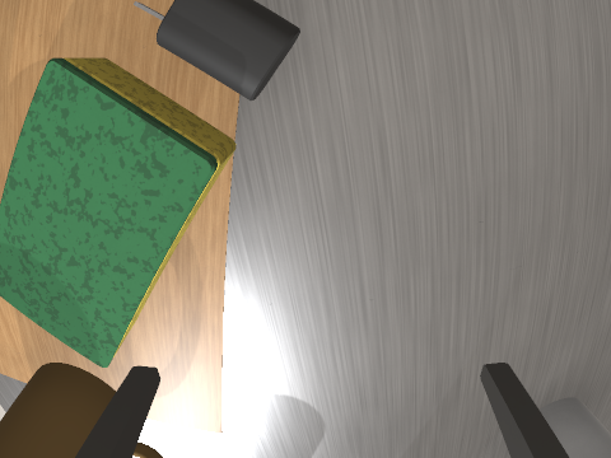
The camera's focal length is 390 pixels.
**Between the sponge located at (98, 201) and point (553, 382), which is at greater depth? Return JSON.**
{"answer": "point (553, 382)"}

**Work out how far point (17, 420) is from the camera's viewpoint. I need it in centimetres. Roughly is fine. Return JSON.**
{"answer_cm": 16}

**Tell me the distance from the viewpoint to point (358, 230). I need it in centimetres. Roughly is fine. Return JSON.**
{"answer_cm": 17}

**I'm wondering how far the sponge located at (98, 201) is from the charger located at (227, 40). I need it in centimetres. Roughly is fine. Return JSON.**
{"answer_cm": 7}

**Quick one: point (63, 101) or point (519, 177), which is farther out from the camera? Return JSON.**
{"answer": "point (519, 177)"}

